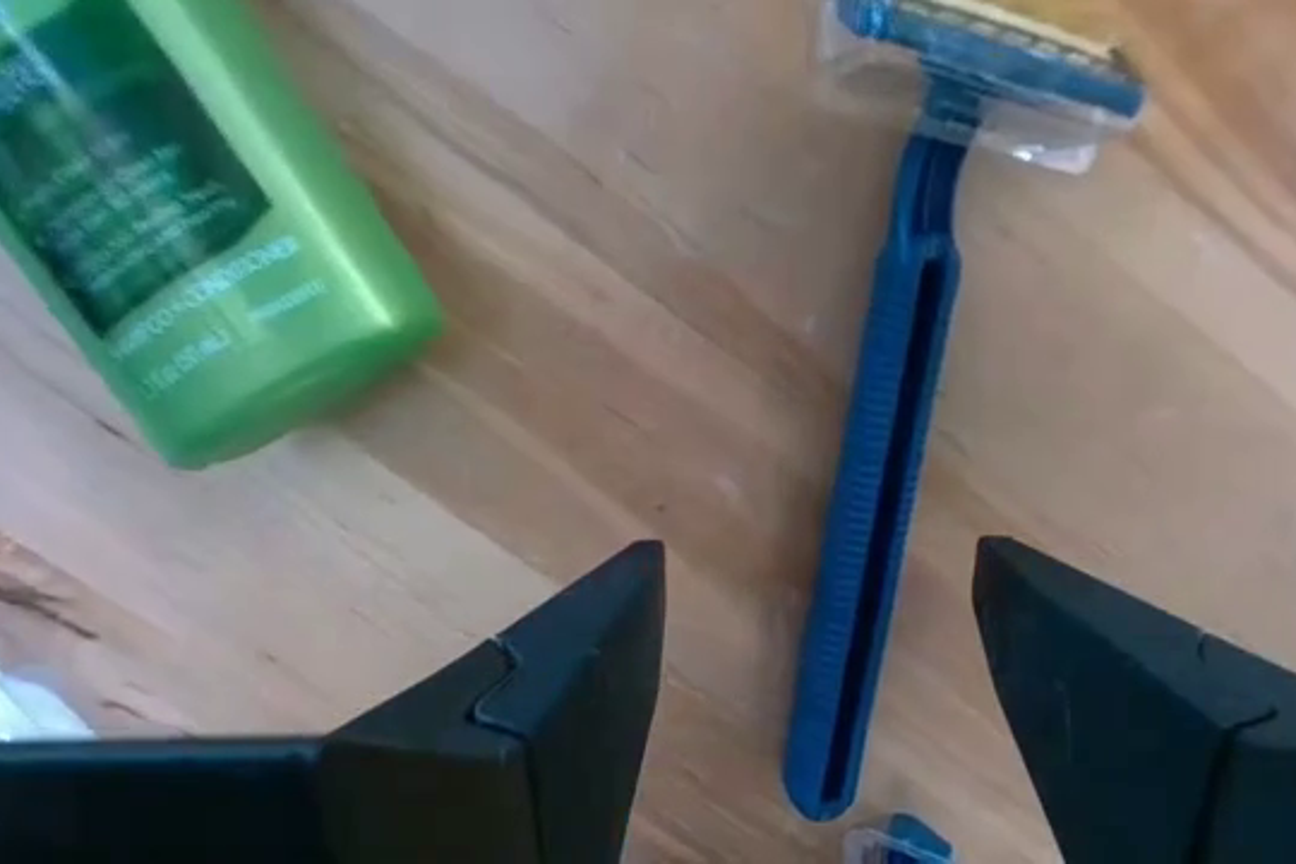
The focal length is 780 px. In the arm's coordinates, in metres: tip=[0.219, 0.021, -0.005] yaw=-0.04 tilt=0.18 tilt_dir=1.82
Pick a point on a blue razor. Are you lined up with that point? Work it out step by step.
Blue razor: at (884, 481)
Spot straight below the gripper: (835, 566)
Offset right in the image ≈ 0.007 m
Offset up in the image ≈ 0.012 m
Image right, in the arm's axes = (cos(yaw), sin(yaw)) = (cos(-0.04), sin(-0.04)) = (0.999, -0.040)
Image up, in the arm's axes = (-sin(yaw), cos(yaw)) = (0.040, 0.999)
Move = offset right * image right + offset up * image up = 0.007 * (0.999, -0.040) + 0.012 * (0.040, 0.999) = (0.007, 0.012) m
New position = tip + move = (0.219, 0.021) + (0.007, 0.012) = (0.226, 0.033) m
Length of the move = sqrt(0.007^2 + 0.012^2) = 0.014 m
Lined up (within 0.02 m)? 0.014 < 0.02, so yes
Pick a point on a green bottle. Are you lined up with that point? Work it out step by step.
Green bottle: at (154, 205)
Spot straight below the gripper: (835, 566)
Offset right in the image ≈ -0.074 m
Offset up in the image ≈ 0.047 m
Image right, in the arm's axes = (cos(yaw), sin(yaw)) = (cos(-0.04), sin(-0.04)) = (0.999, -0.040)
Image up, in the arm's axes = (-sin(yaw), cos(yaw)) = (0.040, 0.999)
Move = offset right * image right + offset up * image up = -0.074 * (0.999, -0.040) + 0.047 * (0.040, 0.999) = (-0.072, 0.050) m
New position = tip + move = (0.219, 0.021) + (-0.072, 0.050) = (0.147, 0.071) m
Length of the move = sqrt((-0.072)^2 + 0.050^2) = 0.088 m
Lined up (within 0.02 m)? 0.088 >= 0.02, so no
